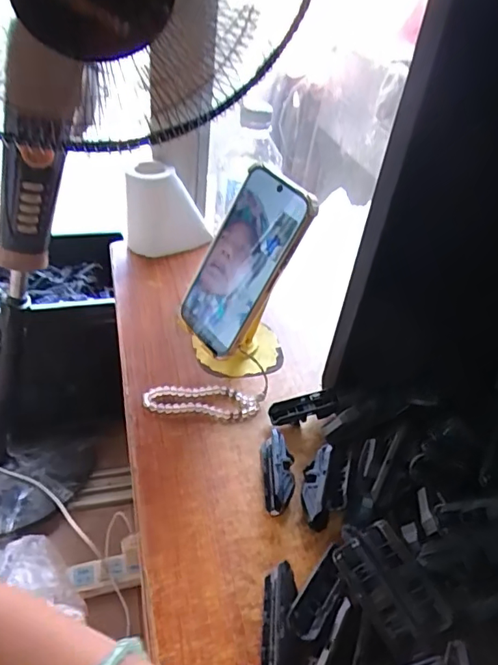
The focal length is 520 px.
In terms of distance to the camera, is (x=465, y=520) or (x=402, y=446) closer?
(x=465, y=520)

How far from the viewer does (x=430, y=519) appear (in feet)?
1.151

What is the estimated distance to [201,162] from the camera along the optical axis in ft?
2.298

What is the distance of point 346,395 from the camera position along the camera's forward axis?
45.7cm

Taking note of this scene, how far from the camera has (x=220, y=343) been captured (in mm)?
474

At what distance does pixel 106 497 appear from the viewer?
102.7cm

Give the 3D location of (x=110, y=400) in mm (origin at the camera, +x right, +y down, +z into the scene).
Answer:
(-295, 145, 1099)

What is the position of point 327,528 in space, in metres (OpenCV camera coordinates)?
(0.059, 0.146, 0.386)

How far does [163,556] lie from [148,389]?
0.159m

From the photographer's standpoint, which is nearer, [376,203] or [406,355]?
[376,203]

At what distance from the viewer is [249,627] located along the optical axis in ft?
1.073

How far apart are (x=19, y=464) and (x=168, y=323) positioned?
64.1 cm

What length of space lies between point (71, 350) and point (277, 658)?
2.645ft

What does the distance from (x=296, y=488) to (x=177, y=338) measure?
21.5cm

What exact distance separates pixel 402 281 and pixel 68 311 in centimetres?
69.3

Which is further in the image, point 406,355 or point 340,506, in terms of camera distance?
point 406,355

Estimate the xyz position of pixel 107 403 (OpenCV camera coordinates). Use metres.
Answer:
(-0.302, 0.151, 1.102)

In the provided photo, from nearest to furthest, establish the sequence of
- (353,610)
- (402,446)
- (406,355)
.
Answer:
(353,610), (402,446), (406,355)

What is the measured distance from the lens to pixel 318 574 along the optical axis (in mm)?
338

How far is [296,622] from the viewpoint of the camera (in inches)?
12.25

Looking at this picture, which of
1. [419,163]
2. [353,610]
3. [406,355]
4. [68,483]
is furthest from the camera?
[68,483]

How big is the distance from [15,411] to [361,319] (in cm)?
86.2

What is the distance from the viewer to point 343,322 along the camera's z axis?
43.9 centimetres
